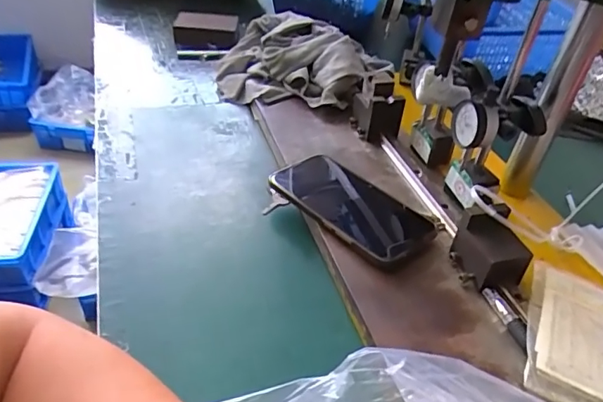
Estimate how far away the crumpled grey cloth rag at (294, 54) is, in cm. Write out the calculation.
Edges: (219, 62), (393, 70)
Real size ≈ 23.7 cm
Size in pixels = sqrt((393 - 219)^2 + (70 - 62)^2) = 174 px
Focal length ≈ 510 px
Distance from the camera = focal length * real size / size in pixels = 510 * 23.7 / 174 = 69.5 cm
